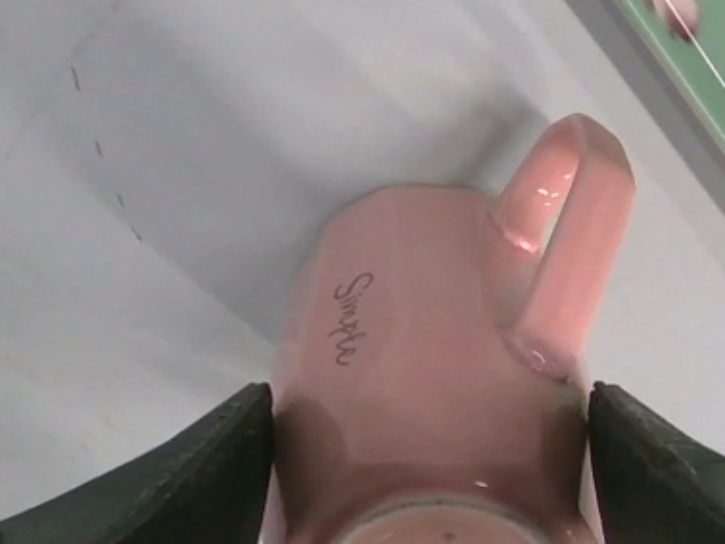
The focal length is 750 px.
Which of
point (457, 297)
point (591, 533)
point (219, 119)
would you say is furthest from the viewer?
point (219, 119)

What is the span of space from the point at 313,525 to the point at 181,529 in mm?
41

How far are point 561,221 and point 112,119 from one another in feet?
0.43

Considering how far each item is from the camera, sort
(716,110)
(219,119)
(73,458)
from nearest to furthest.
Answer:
(716,110), (219,119), (73,458)

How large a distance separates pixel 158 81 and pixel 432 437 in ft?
0.44

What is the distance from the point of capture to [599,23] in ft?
0.65

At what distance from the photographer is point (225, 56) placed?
0.21m

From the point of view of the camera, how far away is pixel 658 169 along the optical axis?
0.21 m

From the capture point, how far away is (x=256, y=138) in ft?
0.72

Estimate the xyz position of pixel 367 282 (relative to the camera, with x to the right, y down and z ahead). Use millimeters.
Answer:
(1, 3, 172)

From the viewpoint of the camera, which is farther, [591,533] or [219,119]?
[219,119]

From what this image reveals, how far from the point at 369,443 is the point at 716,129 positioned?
12.9cm

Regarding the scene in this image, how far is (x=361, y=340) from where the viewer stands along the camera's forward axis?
0.15 m

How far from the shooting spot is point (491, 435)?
0.428 ft

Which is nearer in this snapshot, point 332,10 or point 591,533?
point 591,533

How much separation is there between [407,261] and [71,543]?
10.9cm

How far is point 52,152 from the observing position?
22.4cm

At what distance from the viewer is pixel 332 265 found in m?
0.19

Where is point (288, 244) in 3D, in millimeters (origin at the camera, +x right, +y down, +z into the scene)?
(-22, -8, 231)

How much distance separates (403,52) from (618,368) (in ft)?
0.40

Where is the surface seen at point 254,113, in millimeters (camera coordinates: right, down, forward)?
(-30, -44, 216)

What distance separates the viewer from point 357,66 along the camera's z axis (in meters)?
0.21

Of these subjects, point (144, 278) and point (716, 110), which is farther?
point (144, 278)
